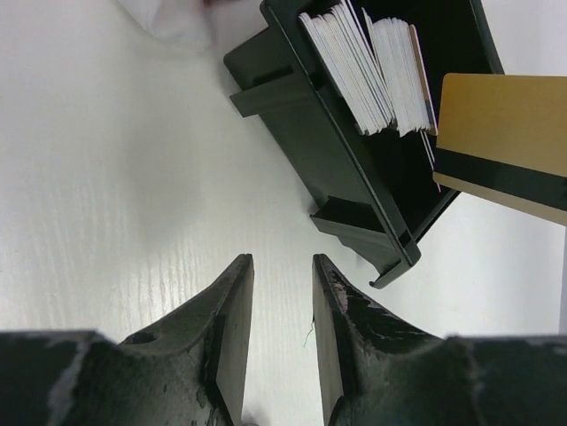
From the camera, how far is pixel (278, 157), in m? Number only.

0.230

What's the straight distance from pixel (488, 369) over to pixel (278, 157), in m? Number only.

0.206

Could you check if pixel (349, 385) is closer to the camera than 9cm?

yes

